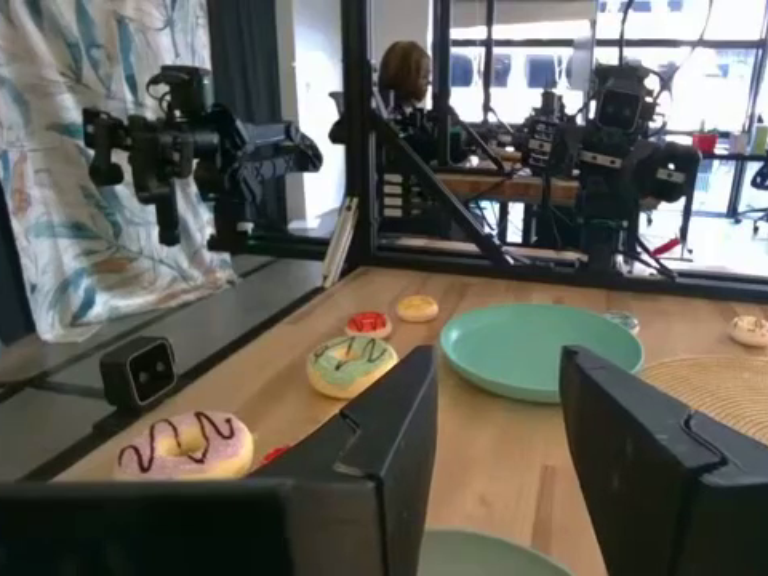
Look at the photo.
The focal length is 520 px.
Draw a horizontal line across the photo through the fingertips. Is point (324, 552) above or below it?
below
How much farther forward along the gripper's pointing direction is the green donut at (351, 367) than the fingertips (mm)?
312
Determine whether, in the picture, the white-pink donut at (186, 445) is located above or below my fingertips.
below
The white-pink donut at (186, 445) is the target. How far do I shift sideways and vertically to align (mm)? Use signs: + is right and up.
(-194, -163)
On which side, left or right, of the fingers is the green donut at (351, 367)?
left
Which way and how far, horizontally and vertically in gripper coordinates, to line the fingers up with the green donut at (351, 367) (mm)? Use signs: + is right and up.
(-108, -171)
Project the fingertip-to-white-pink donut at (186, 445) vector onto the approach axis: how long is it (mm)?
190
